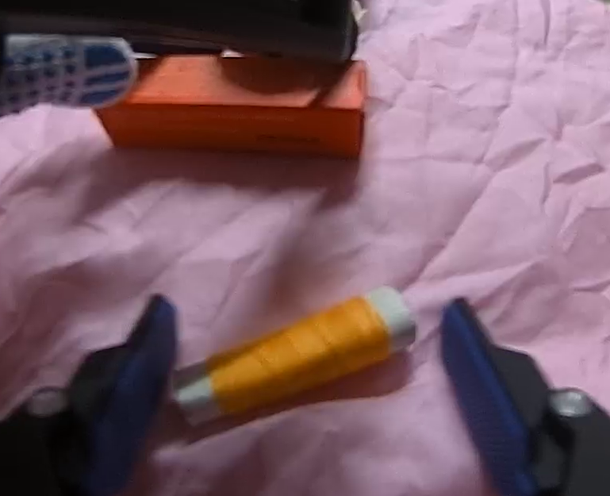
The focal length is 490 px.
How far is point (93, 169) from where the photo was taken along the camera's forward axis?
161mm

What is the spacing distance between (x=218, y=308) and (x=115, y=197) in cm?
5.6

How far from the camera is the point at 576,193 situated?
0.14 meters

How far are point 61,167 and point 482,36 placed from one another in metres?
0.18

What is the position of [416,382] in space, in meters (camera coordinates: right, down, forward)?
(0.027, 0.033, 0.113)

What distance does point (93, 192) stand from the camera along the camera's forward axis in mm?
155

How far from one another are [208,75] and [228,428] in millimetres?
106

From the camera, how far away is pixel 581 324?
0.12 m

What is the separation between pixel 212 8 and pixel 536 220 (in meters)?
0.11

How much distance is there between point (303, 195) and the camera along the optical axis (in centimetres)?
14.9

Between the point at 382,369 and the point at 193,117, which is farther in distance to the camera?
the point at 193,117

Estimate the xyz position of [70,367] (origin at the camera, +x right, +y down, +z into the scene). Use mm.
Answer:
(-63, 34, 119)

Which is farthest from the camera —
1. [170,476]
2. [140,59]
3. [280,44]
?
[140,59]

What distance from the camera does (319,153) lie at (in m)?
0.16

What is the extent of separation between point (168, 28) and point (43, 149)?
13.8 cm

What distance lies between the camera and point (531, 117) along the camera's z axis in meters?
0.16

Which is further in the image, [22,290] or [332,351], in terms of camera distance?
[22,290]

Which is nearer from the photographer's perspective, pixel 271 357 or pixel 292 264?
pixel 271 357

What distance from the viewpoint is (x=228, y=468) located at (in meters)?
0.10

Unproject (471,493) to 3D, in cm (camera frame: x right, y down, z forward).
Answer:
(3.5, 5.3, 9.1)

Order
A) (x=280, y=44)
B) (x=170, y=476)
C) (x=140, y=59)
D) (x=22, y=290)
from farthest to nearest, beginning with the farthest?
(x=140, y=59)
(x=22, y=290)
(x=170, y=476)
(x=280, y=44)

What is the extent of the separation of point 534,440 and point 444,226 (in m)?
0.08

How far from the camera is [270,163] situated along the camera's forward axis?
0.513 feet
